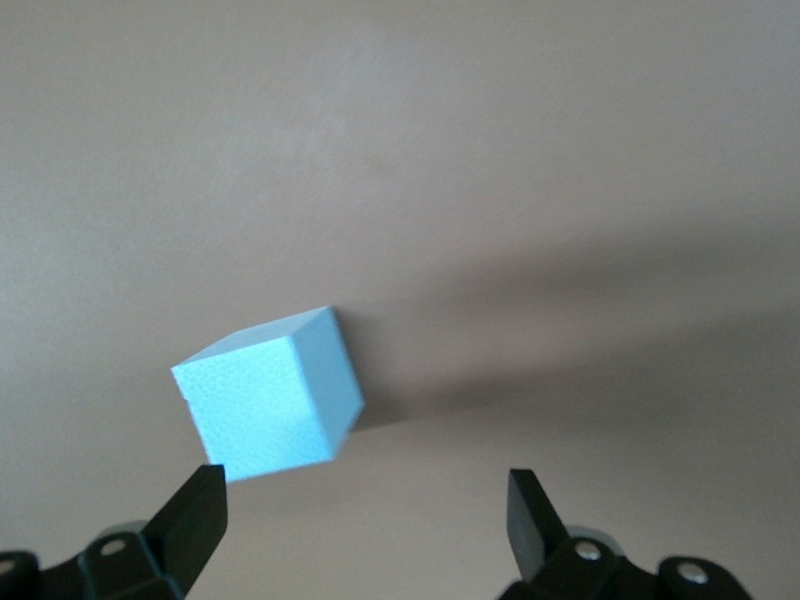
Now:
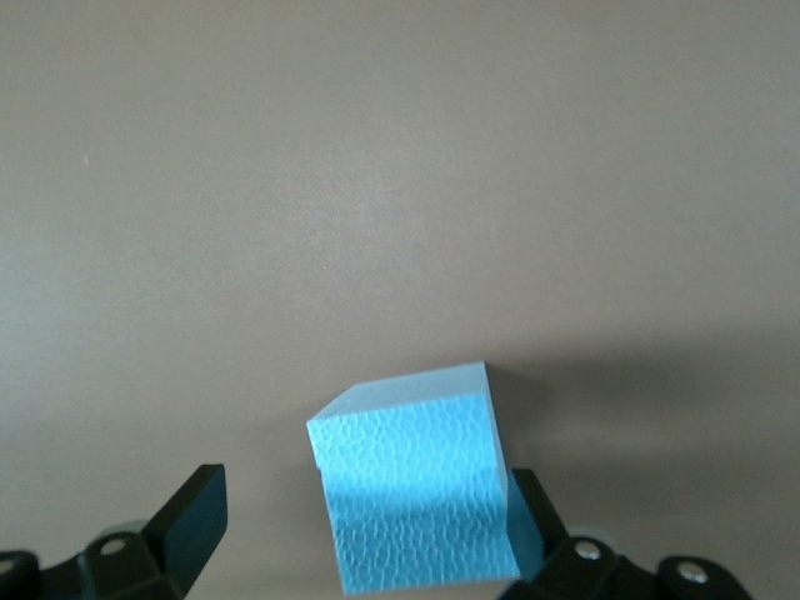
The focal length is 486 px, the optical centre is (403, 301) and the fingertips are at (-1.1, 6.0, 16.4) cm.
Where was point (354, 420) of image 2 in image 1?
[204, 364]
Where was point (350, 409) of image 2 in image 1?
[205, 355]
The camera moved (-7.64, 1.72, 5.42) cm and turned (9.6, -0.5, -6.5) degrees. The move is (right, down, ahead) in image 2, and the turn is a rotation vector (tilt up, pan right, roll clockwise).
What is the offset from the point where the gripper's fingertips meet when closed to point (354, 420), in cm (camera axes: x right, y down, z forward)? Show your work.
In image 1: (204, 364)
Lens distortion: small
Corrected for the turn = (204, 364) rotated by (-9.6, 0.5, 6.5) degrees = (192, 425)
Shift in x = 192 − 354 = -162 px
Pixels from centre = 192 − 403 = -211 px
Depth = (focal length × move right − pixels from centre × move ahead) / shift = (486 × (-7.64) − (-211) × 5.42) / (-162) = (-3713.04 − (-1143.62)) / (-162) = -2569.42 / (-162) = 15.9 cm
Right of the camera = (x − centre x) × depth / focal length = (354 − 403) × 15.9 / 486 = -1.6 cm
Down from the camera = (y − centre y) × depth / focal length = (420 − 301) × 15.9 / 486 = 3.9 cm
Offset = (right, down, depth) − fingertips = (-1.6, 3.9, 15.9) − (-1.1, 6.0, 16.4) = (-0.5, -2.1, -0.5) cm
If I closed now, would that point be between the fingertips? no
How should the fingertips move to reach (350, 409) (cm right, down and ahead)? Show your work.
In image 1: (205, 355)
Lens distortion: small
Corrected for the turn = (205, 355) rotated by (-9.6, 0.5, 6.5) degrees = (195, 416)
Shift in x = 195 − 350 = -155 px
Pixels from centre = 195 − 403 = -208 px
Depth = (focal length × move right − pixels from centre × move ahead) / shift = (486 × (-7.64) − (-208) × 5.42) / (-155) = (-3713.04 − (-1127.36)) / (-155) = -2585.68 / (-155) = 16.7 cm
Right of the camera = (x − centre x) × depth / focal length = (350 − 403) × 16.7 / 486 = -1.8 cm
Down from the camera = (y − centre y) × depth / focal length = (409 − 301) × 16.7 / 486 = 3.7 cm
Offset = (right, down, depth) − fingertips = (-1.8, 3.7, 16.7) − (-1.1, 6.0, 16.4) = (-0.7, -2.3, 0.3) cm
If I closed now, would that point be between the fingertips? no
